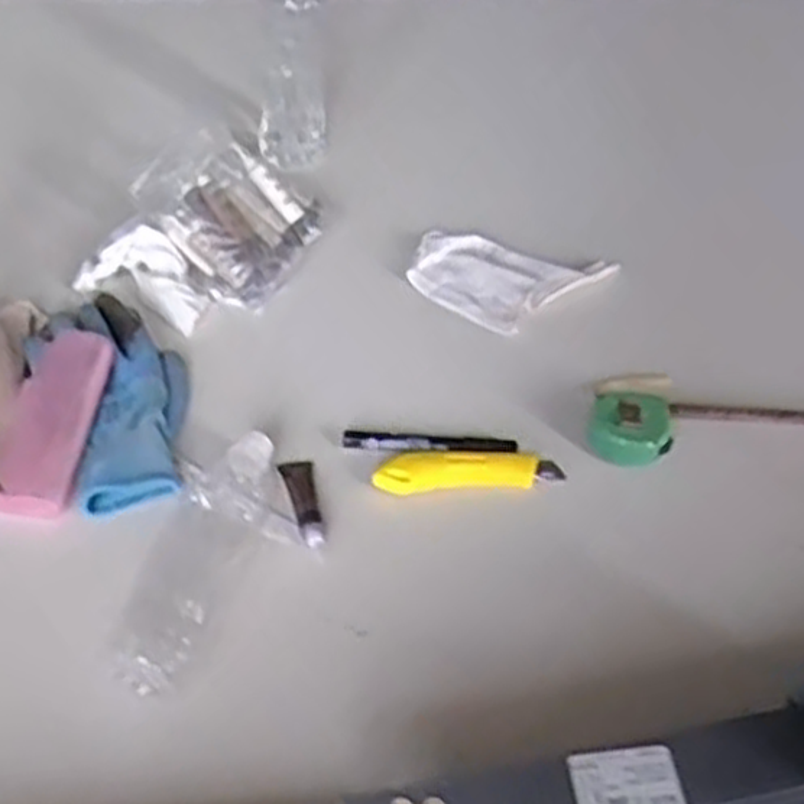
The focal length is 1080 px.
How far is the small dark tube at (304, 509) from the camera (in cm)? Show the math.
Edge pixels: (293, 461), (322, 545)
Actual size ≈ 6.7 cm
Size in the image = √((322 - 293)² + (545 - 461)²) = 89 px
Distance from the camera = focal length × actual size / size in the image = 1080 × 6.7 / 89 = 81.3 cm
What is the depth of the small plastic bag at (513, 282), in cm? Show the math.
Edge pixels: (422, 235), (613, 274)
Actual size ≈ 18.4 cm
Size in the image = √((613 - 422)² + (274 - 235)²) = 195 px
Distance from the camera = focal length × actual size / size in the image = 1080 × 18.4 / 195 = 101.9 cm
